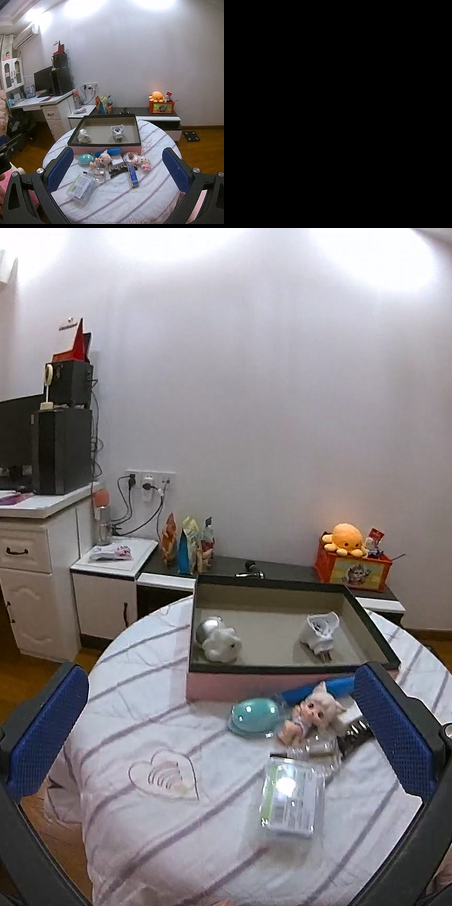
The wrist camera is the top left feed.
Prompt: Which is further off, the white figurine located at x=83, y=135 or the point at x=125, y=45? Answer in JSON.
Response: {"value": "point at x=125, y=45"}

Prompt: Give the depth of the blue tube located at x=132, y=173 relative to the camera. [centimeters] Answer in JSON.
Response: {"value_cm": 27.2}

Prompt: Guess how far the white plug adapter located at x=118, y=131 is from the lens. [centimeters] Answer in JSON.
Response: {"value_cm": 45.0}

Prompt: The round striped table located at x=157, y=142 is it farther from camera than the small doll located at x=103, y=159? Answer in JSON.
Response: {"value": true}

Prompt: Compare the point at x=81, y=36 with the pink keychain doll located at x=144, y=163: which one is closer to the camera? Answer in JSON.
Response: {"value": "pink keychain doll located at x=144, y=163"}

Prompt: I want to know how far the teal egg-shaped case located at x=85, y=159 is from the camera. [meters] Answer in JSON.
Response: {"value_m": 0.336}

